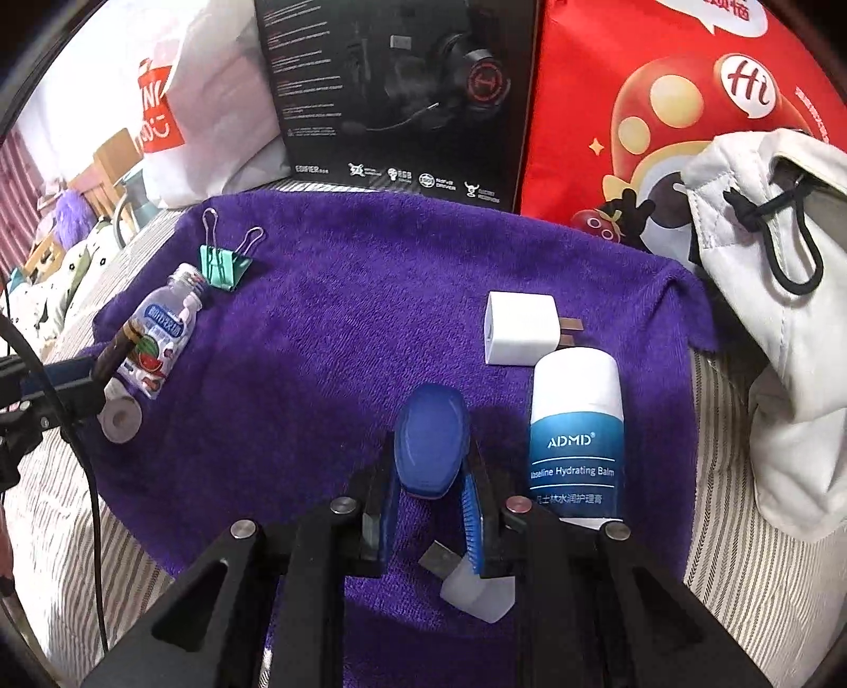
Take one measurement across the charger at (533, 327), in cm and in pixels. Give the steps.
Real size ≈ 3.1 cm
Edge pixels: (531, 366), (535, 294)
Apparent size = √((535 - 531)² + (366 - 294)²) = 72 px
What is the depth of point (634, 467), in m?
0.114
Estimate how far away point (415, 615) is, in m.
0.093
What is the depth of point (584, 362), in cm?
10.8
